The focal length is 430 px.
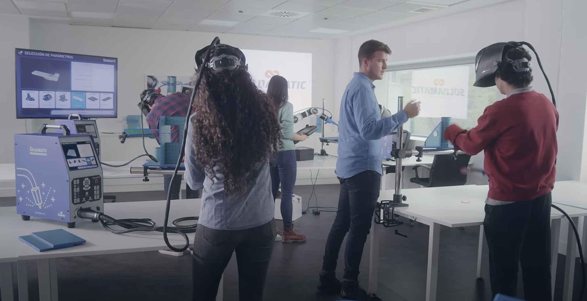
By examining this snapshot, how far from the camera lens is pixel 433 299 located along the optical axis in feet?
7.20

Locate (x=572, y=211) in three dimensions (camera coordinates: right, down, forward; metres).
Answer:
(1.56, 0.34, 2.42)

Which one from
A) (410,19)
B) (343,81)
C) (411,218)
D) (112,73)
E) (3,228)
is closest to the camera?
(3,228)

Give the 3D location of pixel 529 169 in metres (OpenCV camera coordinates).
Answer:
(0.98, 0.08, 1.79)

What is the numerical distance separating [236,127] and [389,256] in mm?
2546

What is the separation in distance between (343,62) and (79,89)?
4.78 metres

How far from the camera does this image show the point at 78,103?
4.15 m

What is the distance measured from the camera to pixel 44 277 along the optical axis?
61.8 inches

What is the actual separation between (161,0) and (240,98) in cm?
417

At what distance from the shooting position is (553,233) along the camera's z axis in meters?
2.47

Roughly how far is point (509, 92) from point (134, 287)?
248 centimetres

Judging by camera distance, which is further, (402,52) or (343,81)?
(343,81)

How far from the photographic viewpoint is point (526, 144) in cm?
177

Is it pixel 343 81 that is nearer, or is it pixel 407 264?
pixel 407 264

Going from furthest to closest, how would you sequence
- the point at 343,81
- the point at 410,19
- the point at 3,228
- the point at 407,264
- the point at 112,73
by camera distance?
1. the point at 343,81
2. the point at 410,19
3. the point at 112,73
4. the point at 407,264
5. the point at 3,228

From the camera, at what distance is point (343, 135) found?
2490 millimetres

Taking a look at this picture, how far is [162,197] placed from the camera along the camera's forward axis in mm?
5762

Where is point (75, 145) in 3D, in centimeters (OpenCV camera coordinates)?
(-91, -2, 180)

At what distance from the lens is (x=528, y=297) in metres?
1.96

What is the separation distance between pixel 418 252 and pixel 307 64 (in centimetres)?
484

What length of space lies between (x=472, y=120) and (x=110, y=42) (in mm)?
5397

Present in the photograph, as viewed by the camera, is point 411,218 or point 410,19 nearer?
point 411,218

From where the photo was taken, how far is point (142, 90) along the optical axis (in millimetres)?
6824
